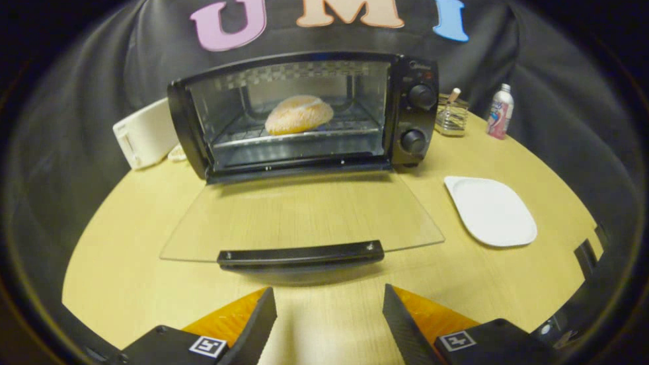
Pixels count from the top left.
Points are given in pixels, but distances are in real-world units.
Measure how far the point at [297, 161] and the point at [210, 125] are from each other. 143mm.
Distance to the point at [168, 253] exceeds distance to the point at [325, 336] by how much? 80mm.
Which is the more distant of the point at [398, 114] and the point at [297, 161]? The point at [297, 161].
Find the distance between the point at [210, 125] and the camera. 274mm.
How far does the point at [222, 151] lie from the point of view of this shot? 296mm.
i need the depth for the point at [349, 146] 313mm.
How far apart are the point at [325, 336] and the point at [398, 114] in real space, point to point? 288mm.
